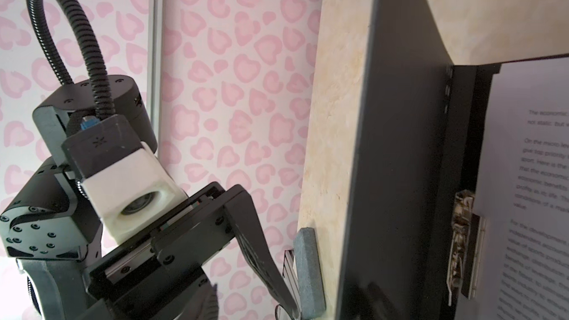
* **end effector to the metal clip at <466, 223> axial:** 12.6cm
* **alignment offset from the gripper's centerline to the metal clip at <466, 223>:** 15.9cm to the right / 8.7cm down
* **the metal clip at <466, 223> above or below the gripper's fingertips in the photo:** above
